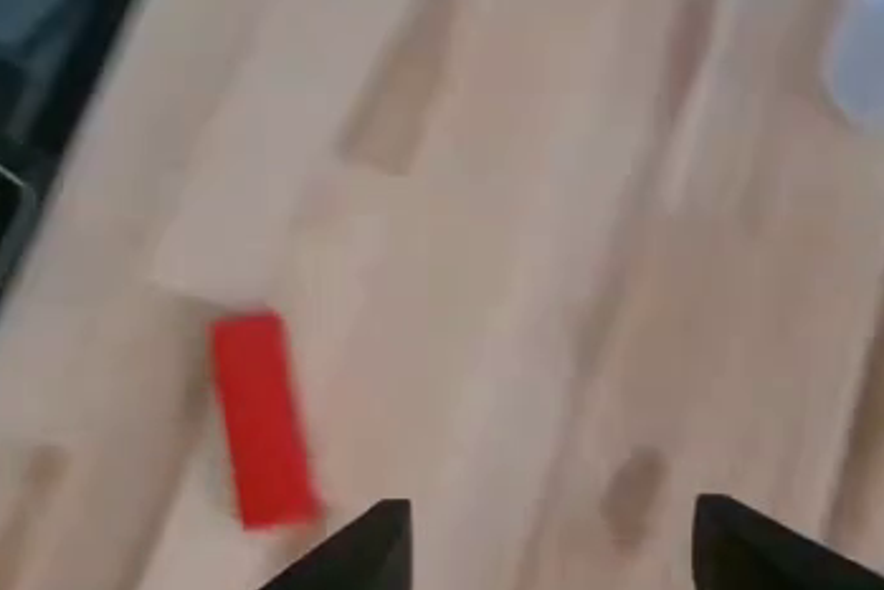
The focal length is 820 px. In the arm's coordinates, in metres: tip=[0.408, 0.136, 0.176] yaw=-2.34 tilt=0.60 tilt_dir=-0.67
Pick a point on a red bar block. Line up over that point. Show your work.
Red bar block: at (274, 484)
Spot straight below the gripper: (552, 568)
Error right in the picture ≈ -0.096 m
Error up in the picture ≈ 0.028 m
Picture right, in the arm's axes = (cos(yaw), sin(yaw)) = (cos(-2.34), sin(-2.34)) = (-0.696, -0.718)
Picture up, in the arm's axes = (-sin(yaw), cos(yaw)) = (0.718, -0.696)
Move = error right × picture right + error up × picture up = -0.096 × (-0.696, -0.718) + 0.028 × (0.718, -0.696) = (0.087, 0.049) m
Target = tip + move = (0.408, 0.136) + (0.087, 0.049) = (0.495, 0.185) m
Length of the move = √(0.087² + 0.049²) = 0.100 m
Already lined up (within 0.02 m)? 0.100 ≥ 0.02, so no
